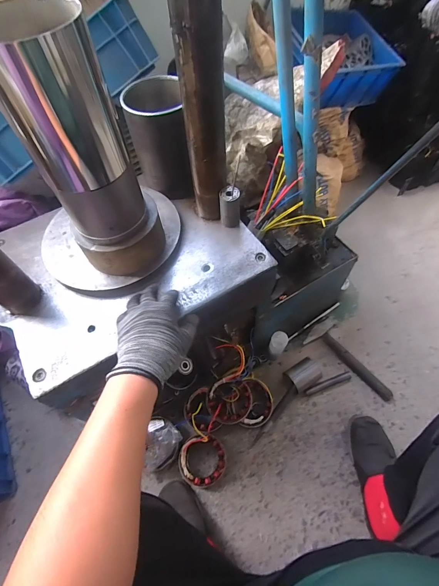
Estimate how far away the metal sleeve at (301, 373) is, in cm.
85.0
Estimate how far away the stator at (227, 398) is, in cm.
80.3
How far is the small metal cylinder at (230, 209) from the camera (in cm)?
59.4
